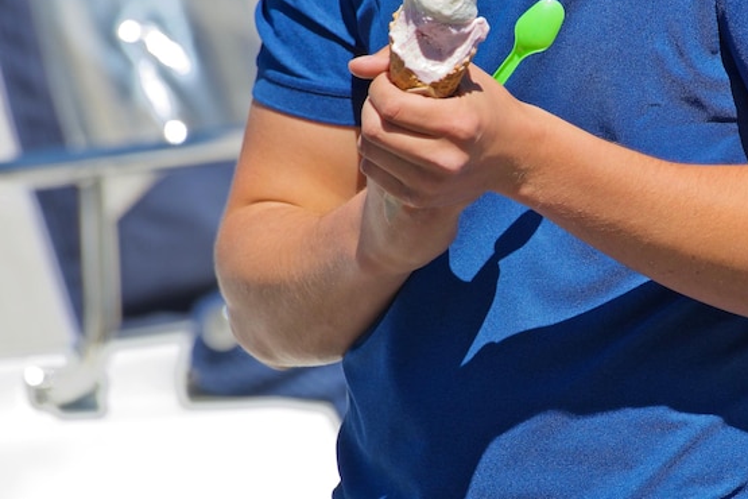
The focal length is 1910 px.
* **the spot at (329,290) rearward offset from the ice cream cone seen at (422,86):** 30 centimeters
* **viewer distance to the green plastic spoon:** 156 centimeters
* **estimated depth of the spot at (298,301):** 180 centimeters
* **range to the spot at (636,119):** 167 centimeters
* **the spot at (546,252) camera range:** 171 centimeters
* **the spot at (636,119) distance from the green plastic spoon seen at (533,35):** 16 centimeters
